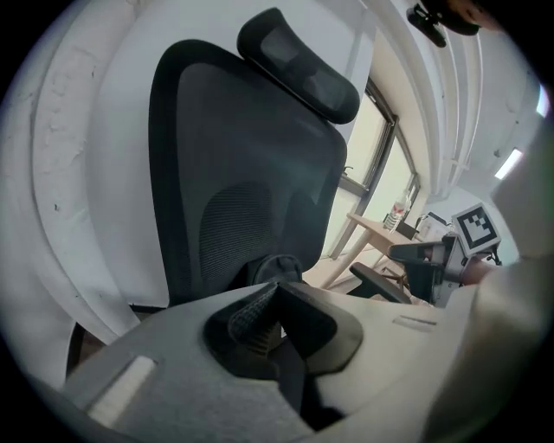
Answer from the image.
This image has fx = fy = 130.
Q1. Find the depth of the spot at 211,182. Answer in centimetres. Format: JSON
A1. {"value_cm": 17.6}

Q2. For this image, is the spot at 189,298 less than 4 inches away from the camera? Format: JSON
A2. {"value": false}

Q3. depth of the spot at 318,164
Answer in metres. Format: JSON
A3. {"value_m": 0.320}

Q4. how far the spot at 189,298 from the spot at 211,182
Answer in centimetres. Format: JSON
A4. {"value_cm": 19.6}

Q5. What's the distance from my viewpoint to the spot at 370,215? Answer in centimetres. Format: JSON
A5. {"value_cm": 143.5}

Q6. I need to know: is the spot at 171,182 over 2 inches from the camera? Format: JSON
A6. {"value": true}

